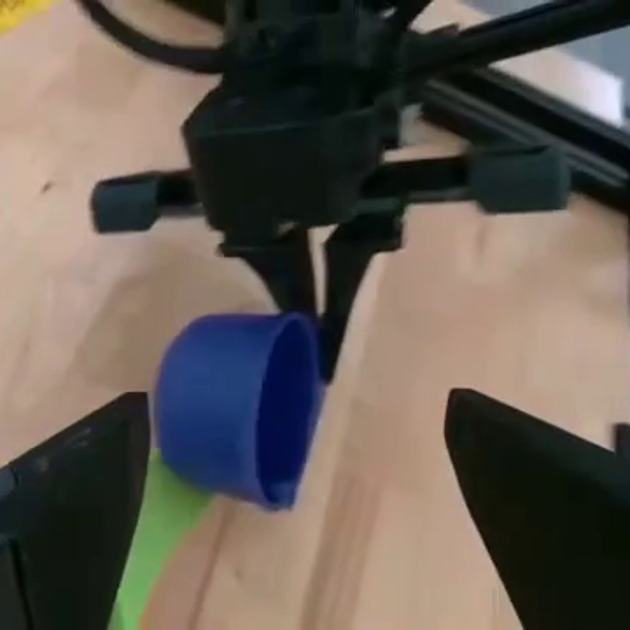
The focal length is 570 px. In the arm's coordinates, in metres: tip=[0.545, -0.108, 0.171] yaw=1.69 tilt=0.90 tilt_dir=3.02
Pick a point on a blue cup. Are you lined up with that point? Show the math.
Blue cup: at (238, 387)
Going straight down, the gripper lands at: (163, 544)
Gap right in the image ≈ 0.009 m
Gap up in the image ≈ 0.040 m
Image right, in the arm's axes = (cos(yaw), sin(yaw)) = (cos(1.69), sin(1.69)) = (-0.119, 0.993)
Image up, in the arm's axes = (-sin(yaw), cos(yaw)) = (-0.993, -0.119)
Move = gap right · image right + gap up · image up = 0.009 · (-0.119, 0.993) + 0.040 · (-0.993, -0.119) = (-0.041, 0.004) m
New position = tip + move = (0.545, -0.108) + (-0.041, 0.004) = (0.504, -0.104) m
Distance to move = √((-0.041)² + 0.004²) = 0.041 m
Lined up (within 0.02 m)? 0.041 ≥ 0.02, so no
